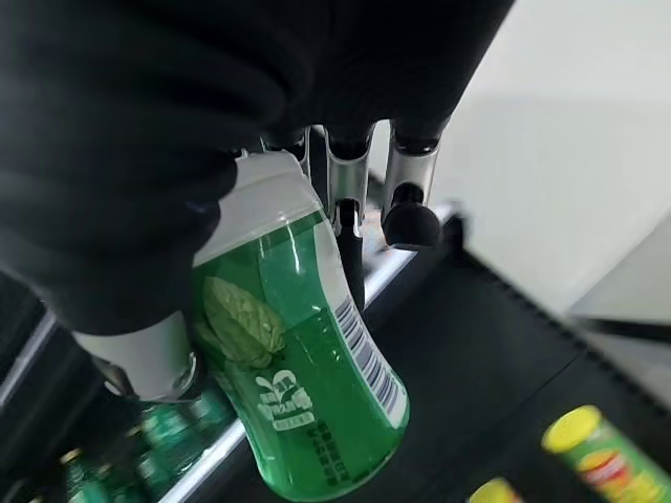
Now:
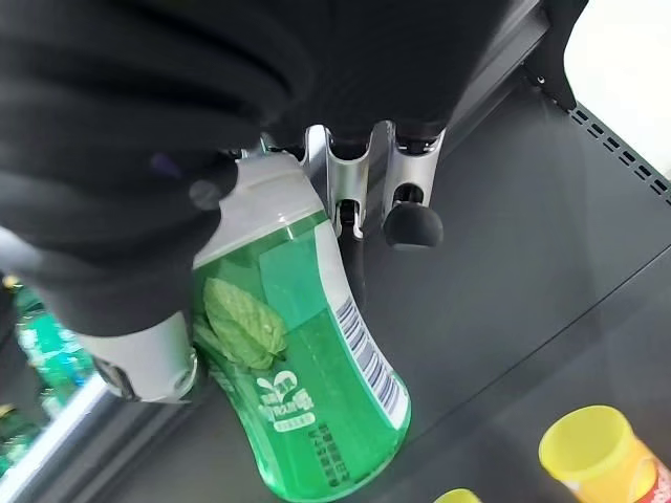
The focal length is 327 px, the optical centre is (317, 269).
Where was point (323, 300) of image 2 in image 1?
moved
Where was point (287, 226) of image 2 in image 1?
moved
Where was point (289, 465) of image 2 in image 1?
moved
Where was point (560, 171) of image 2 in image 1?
[481, 313]
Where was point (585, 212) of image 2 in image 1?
[500, 343]
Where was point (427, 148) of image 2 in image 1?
on the gripper
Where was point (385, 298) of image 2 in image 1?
hidden
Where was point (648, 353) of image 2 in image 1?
hidden
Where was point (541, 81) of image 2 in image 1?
[461, 256]
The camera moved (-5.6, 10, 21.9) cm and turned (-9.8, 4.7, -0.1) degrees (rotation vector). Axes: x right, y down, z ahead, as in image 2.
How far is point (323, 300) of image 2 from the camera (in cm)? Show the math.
Same point in image 1: it moved, so can't triangulate
Depth by eye ~ 9.3 cm
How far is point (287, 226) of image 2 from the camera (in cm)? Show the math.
Same point in image 1: it moved, so can't triangulate
Depth by eye ~ 8.6 cm
